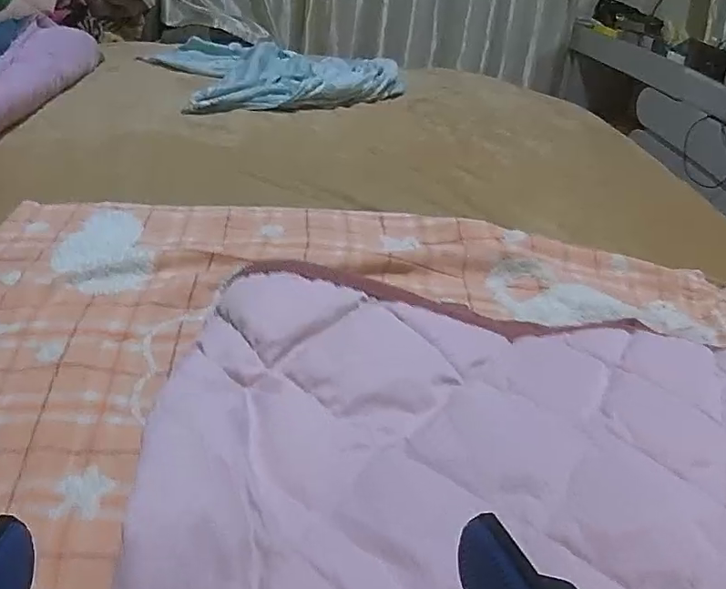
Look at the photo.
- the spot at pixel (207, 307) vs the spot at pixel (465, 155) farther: The spot at pixel (465, 155).
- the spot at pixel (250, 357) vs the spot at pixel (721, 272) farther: The spot at pixel (721, 272).
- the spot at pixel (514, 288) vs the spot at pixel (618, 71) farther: The spot at pixel (618, 71).
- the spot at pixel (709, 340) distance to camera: 52.4 cm.
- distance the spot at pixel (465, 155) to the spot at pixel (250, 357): 69.8 cm.
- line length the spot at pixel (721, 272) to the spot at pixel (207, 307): 73.5 cm.
